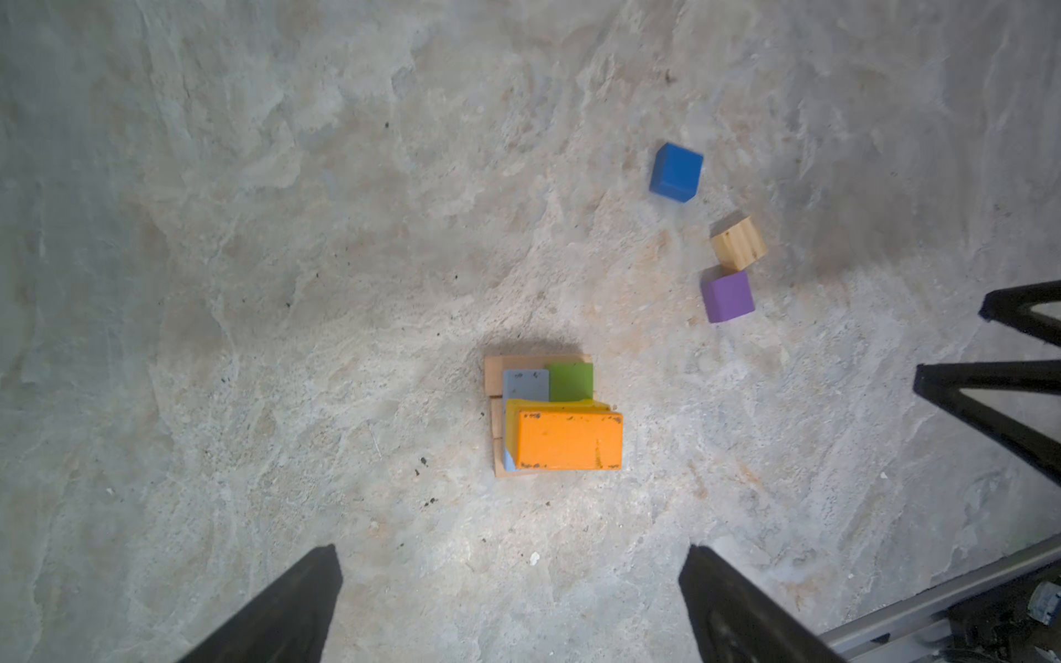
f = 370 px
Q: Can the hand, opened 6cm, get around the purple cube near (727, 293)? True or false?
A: true
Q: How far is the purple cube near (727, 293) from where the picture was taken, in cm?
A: 28cm
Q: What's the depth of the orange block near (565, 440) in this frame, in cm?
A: 19cm
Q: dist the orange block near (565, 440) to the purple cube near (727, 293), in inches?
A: 7in
